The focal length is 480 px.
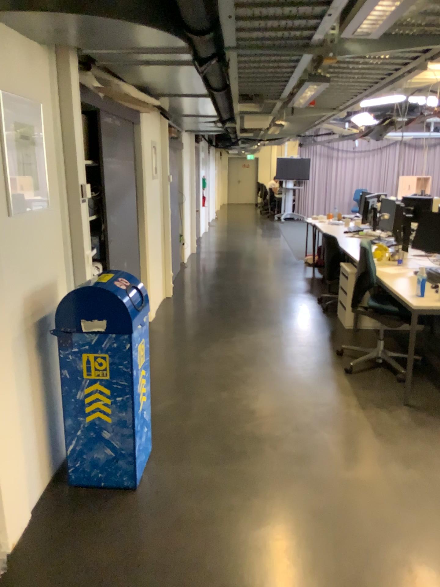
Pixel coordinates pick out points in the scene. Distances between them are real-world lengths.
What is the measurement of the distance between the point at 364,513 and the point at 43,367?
1.75m

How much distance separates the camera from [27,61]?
7.18 feet

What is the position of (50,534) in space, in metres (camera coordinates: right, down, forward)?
(-0.76, 1.11, 2.18)

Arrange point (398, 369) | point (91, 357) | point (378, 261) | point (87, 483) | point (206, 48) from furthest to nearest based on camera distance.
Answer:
1. point (378, 261)
2. point (398, 369)
3. point (87, 483)
4. point (91, 357)
5. point (206, 48)

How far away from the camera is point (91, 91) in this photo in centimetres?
316

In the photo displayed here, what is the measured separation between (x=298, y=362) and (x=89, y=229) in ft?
6.93

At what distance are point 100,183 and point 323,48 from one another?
212 centimetres

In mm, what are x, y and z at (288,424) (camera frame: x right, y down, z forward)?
(449, 883, 3117)

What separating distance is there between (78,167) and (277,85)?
1.29m

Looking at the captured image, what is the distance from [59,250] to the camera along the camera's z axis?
8.61 feet

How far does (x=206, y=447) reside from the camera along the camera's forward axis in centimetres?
287

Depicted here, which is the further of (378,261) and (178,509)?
(378,261)

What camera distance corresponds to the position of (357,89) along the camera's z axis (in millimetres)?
3223

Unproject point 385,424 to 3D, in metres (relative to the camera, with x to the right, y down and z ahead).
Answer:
(1.07, 0.88, 3.12)

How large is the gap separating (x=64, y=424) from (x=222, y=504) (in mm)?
898

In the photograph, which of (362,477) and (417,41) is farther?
(362,477)

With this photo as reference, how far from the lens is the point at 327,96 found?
3.46 meters

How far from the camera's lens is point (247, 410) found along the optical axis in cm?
330

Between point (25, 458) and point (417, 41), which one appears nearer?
point (417, 41)

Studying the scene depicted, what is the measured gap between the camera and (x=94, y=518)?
2277mm

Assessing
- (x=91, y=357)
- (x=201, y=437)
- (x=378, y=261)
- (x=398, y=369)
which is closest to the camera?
(x=91, y=357)

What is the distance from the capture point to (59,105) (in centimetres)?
254

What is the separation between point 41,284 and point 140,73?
1.58 m
